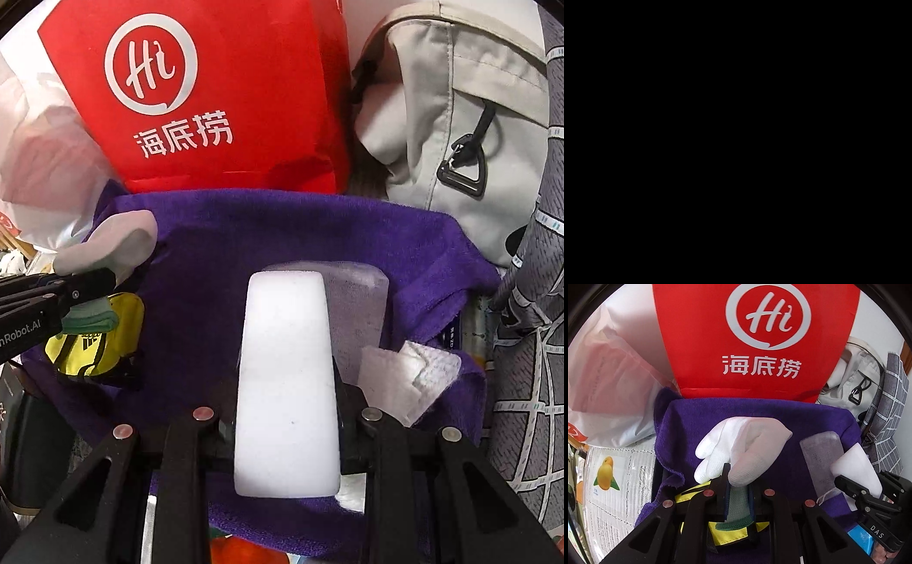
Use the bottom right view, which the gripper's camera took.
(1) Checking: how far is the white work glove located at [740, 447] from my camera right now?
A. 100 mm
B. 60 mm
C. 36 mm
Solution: A
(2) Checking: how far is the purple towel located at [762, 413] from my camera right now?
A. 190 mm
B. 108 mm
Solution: A
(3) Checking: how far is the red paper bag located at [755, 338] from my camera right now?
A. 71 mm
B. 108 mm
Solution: B
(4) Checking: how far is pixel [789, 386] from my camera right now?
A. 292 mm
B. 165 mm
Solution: B
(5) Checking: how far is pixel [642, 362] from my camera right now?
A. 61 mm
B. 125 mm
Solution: B
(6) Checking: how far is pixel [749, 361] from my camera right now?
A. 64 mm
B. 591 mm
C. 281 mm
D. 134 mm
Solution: D
